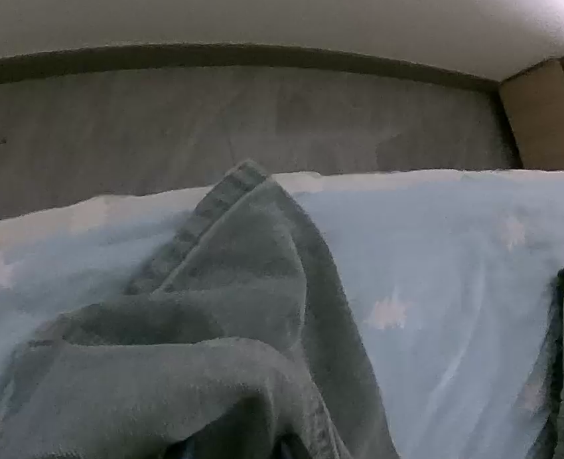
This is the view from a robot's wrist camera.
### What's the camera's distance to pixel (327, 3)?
30.7 inches

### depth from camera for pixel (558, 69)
45.0 inches

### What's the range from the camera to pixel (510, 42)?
40.4 inches

